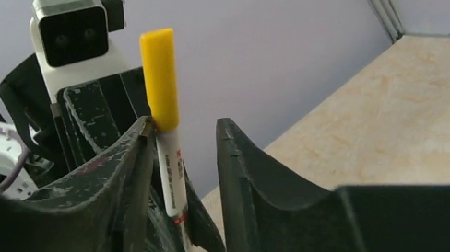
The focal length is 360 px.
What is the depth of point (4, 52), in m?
0.738
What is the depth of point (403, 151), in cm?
56.7
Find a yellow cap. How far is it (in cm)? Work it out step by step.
Position in the image: (158, 62)
Opposite edges: (144, 82), (175, 79)
Size in the image = √((175 − 144)² + (82 − 79)²) = 31 px
True size ≈ 1.2 cm
Distance = focal length × true size ÷ size in the image = 360 × 1.2 ÷ 31 = 13.9 cm
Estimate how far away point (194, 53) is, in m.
0.824
